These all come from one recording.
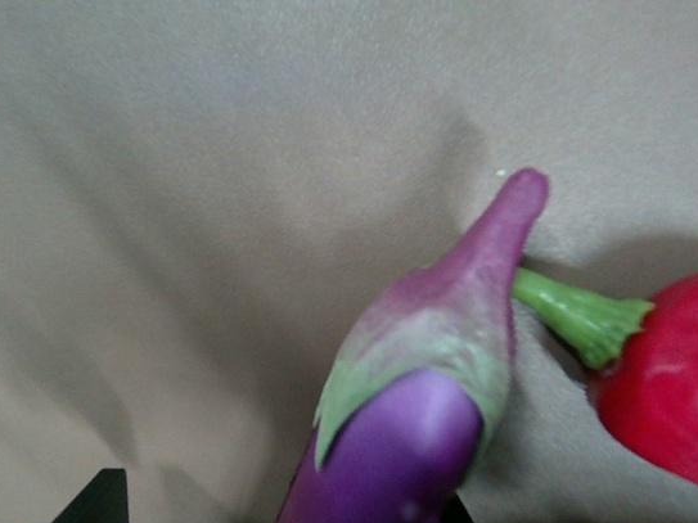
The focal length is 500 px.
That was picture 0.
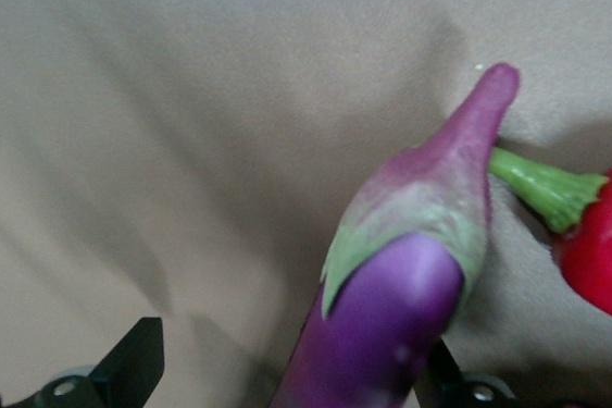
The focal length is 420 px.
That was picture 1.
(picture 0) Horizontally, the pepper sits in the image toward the right.
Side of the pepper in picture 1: right.
